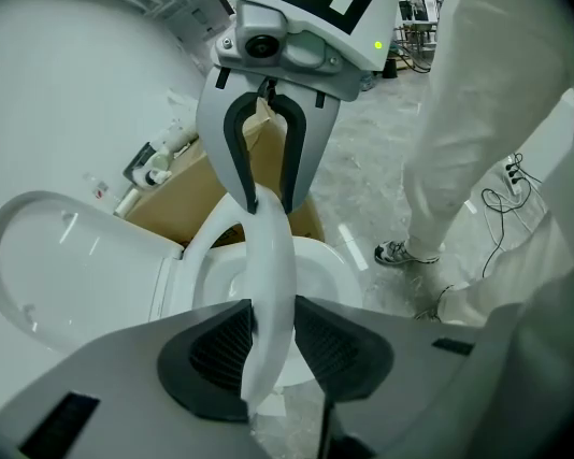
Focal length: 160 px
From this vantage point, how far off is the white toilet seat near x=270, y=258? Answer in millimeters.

112 mm.

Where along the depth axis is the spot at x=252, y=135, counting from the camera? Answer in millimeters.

303 mm.

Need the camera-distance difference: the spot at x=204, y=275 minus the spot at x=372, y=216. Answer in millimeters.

-358 mm.

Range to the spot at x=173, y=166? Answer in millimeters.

442 mm.

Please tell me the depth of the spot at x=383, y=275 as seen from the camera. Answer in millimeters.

661 mm.

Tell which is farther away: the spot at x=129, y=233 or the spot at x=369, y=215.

The spot at x=369, y=215.

